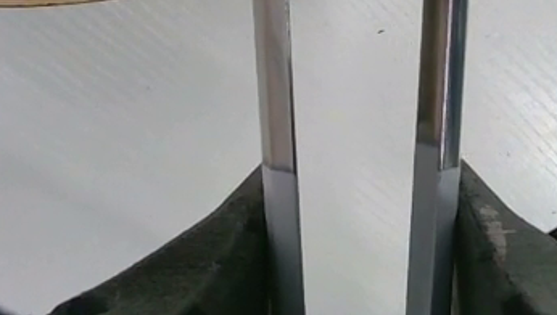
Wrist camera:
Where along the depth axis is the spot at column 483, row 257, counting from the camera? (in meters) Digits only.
0.089

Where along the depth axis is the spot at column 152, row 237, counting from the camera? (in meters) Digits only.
0.279

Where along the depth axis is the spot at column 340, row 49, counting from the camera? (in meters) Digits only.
0.220

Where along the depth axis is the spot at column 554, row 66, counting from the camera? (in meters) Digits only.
0.223

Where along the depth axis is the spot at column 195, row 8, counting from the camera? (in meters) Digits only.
0.211

